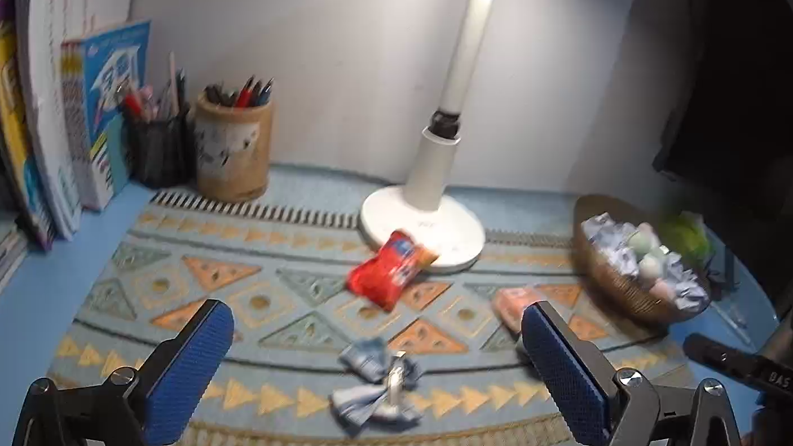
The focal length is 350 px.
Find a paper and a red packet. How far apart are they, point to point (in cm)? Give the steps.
Paper: pixel (376, 385), depth ≈ 24.6 cm
Red packet: pixel (390, 269), depth ≈ 32.6 cm
Gap across the image ≈ 8.1 cm
Depth gap = 32.6 − 24.6 = 8.0 cm
Total distance = √(gap across the image² + depth gap²) = √(8.1² + 8.0²) = 11.4 cm
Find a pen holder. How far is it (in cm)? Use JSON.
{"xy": [232, 151], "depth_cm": 36.4}
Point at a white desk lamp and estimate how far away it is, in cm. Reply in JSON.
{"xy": [424, 221], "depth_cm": 42.3}
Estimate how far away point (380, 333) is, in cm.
29.2
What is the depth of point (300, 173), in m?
0.487
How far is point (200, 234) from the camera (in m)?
0.345
